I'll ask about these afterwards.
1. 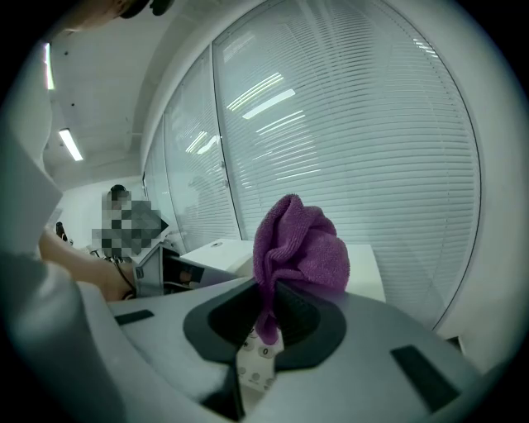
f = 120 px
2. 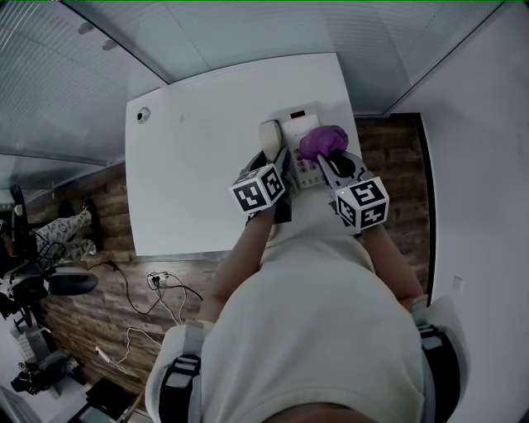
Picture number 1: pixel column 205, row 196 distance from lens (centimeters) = 83.2
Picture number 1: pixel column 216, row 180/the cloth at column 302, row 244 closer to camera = cloth at column 302, row 244
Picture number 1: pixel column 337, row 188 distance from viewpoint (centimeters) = 39.0
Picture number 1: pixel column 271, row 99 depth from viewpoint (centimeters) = 42.7
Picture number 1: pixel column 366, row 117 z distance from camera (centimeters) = 27.1
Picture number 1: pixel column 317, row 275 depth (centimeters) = 8.4
